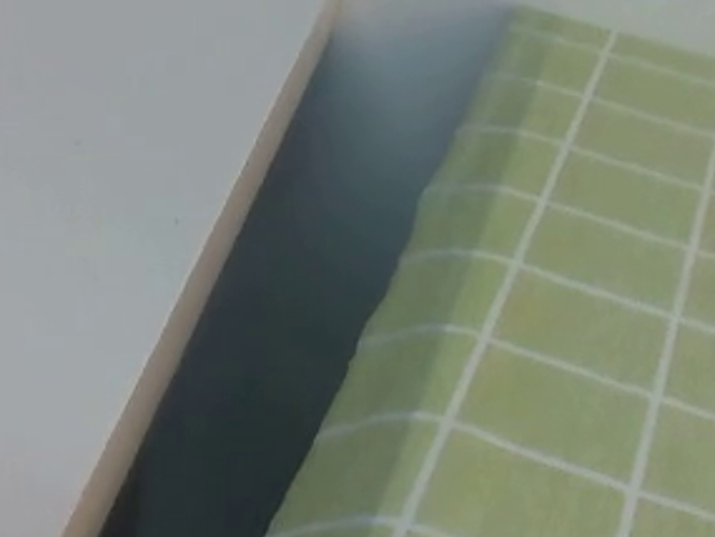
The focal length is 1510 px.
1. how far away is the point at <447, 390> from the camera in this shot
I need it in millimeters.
383
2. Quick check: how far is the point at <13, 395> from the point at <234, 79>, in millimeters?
189
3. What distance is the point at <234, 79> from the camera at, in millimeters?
543
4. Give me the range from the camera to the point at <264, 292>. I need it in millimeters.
718
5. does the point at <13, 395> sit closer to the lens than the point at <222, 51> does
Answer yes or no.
Yes
